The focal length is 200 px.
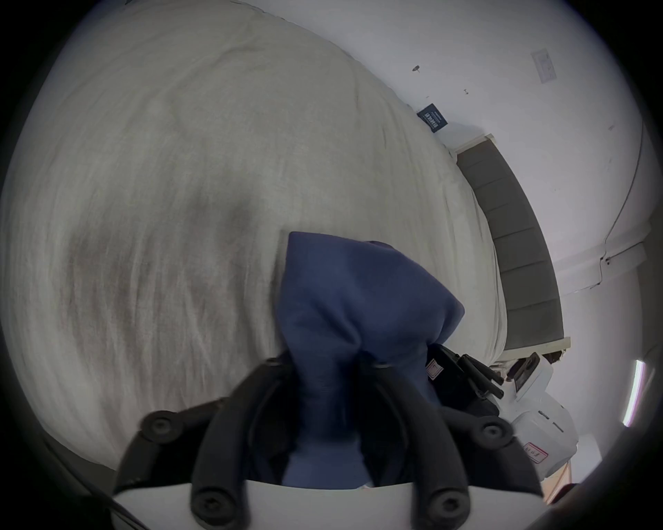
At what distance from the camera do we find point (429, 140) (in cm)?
56.9

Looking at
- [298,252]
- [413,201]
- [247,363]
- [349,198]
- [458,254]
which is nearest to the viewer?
[247,363]

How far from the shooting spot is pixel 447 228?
363 mm

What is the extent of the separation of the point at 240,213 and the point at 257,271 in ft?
0.12

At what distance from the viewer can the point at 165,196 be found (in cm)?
8.1

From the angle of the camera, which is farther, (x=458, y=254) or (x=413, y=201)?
(x=458, y=254)

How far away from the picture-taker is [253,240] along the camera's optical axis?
0.376 ft

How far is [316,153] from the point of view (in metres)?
0.17

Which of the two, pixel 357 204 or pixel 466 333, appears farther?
pixel 466 333

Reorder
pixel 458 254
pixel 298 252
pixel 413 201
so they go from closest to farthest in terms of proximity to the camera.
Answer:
1. pixel 298 252
2. pixel 413 201
3. pixel 458 254

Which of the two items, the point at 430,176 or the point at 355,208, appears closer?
the point at 355,208

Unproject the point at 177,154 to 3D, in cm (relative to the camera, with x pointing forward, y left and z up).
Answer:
(8.7, 9.9, 7.2)

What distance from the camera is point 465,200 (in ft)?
1.95

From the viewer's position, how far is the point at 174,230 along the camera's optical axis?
0.08 metres

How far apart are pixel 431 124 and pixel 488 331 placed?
1107mm

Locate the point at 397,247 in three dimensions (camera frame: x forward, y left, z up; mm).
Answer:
(218, -76, 21)

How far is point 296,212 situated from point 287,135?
0.08 meters

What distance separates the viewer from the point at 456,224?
422mm

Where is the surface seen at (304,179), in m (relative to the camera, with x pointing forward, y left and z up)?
(0.151, 0.023, 0.072)

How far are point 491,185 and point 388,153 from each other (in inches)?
35.09

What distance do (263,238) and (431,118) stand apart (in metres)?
1.24

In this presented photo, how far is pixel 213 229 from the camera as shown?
99 millimetres

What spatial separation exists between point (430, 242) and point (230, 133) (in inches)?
11.59
